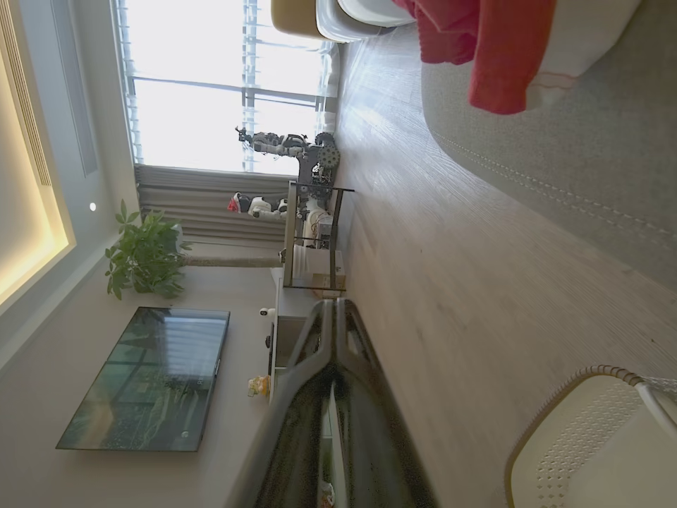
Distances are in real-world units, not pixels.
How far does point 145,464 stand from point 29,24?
11.699ft

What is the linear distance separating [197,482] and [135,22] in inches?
156.08

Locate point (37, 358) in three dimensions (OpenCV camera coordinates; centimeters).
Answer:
(-206.2, 71.8, 229.9)

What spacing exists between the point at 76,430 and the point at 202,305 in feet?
3.998

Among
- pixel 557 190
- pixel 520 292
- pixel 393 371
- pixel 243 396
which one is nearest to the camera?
pixel 557 190

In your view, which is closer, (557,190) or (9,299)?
(557,190)

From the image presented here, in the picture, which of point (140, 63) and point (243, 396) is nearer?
point (243, 396)

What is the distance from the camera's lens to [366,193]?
2.087 m

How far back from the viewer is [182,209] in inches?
149.80

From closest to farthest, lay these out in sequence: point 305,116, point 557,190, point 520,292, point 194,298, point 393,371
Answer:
point 557,190 → point 520,292 → point 393,371 → point 194,298 → point 305,116

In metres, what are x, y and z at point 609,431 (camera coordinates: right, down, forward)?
(0.307, 0.201, 0.392)

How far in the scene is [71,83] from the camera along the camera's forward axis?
10.778 ft

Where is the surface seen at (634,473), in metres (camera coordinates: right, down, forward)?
(0.341, 0.254, 0.395)

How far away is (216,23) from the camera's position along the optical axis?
328.3cm

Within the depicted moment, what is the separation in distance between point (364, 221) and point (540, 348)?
4.939ft

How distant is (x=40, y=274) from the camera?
2.742 m

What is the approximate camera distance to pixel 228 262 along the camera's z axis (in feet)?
10.232

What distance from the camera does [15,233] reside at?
276.5 cm

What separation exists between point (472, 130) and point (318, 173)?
3115 mm

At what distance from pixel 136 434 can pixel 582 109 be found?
2.342m

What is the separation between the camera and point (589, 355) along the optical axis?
549mm

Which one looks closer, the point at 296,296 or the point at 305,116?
the point at 296,296

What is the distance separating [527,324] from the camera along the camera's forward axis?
69.5cm
